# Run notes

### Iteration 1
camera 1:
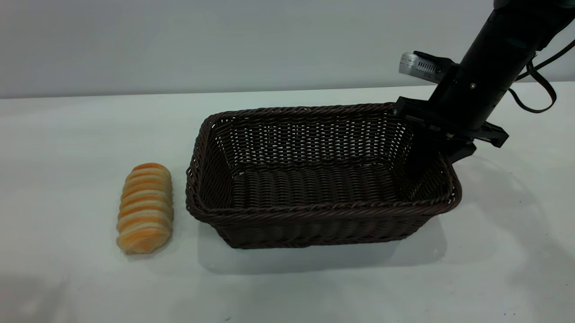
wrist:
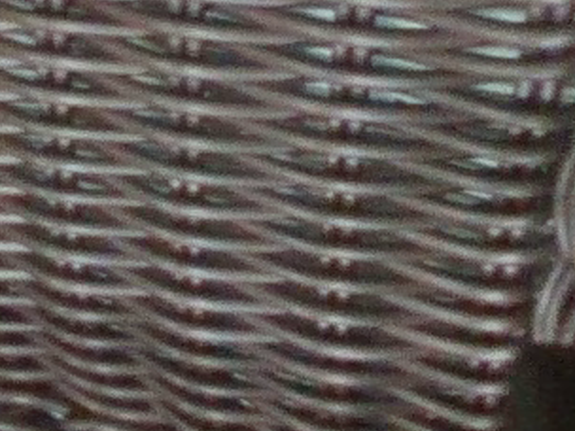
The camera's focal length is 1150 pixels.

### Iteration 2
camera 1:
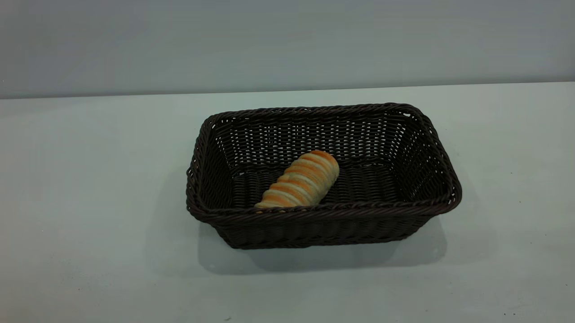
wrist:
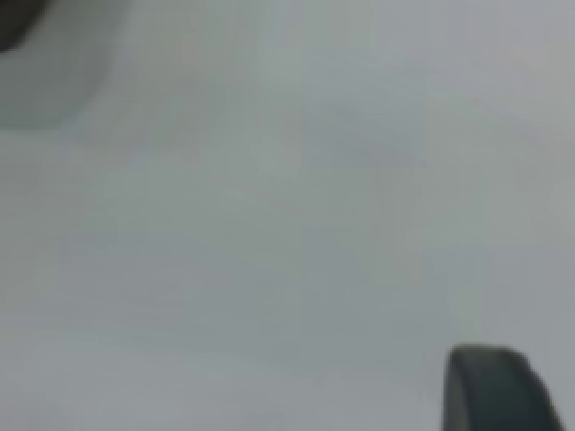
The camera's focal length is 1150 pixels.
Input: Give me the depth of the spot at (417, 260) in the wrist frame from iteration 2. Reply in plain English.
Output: In camera coordinates, the spot at (417, 260) in the wrist frame from iteration 2 has a depth of 475 millimeters.
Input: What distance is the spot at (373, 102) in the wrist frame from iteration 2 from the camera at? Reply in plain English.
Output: The range from the camera to the spot at (373, 102) in the wrist frame from iteration 2 is 508 millimeters.
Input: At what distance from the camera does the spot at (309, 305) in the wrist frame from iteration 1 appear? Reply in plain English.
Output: The spot at (309, 305) in the wrist frame from iteration 1 sits 201 millimeters from the camera.
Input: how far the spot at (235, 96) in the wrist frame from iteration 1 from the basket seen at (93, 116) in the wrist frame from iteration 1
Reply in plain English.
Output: Measured point to point, the spot at (235, 96) in the wrist frame from iteration 1 and the basket seen at (93, 116) in the wrist frame from iteration 1 are 26 millimeters apart.
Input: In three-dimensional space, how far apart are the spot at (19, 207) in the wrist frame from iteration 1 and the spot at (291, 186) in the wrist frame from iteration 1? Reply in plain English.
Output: The spot at (291, 186) in the wrist frame from iteration 1 lies at a distance from the spot at (19, 207) in the wrist frame from iteration 1 of about 58 millimeters.
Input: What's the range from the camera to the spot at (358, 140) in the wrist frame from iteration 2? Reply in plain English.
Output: The spot at (358, 140) in the wrist frame from iteration 2 appears at a camera distance of 498 millimeters.
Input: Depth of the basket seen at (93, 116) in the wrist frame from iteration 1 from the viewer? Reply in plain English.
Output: The estimated depth of the basket seen at (93, 116) in the wrist frame from iteration 1 from the camera is 196 millimeters.
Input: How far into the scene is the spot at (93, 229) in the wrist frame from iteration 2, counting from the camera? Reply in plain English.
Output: In camera coordinates, the spot at (93, 229) in the wrist frame from iteration 2 has a depth of 466 millimeters.
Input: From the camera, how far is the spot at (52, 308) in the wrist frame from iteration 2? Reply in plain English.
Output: The camera sees the spot at (52, 308) in the wrist frame from iteration 2 at a depth of 448 millimeters.
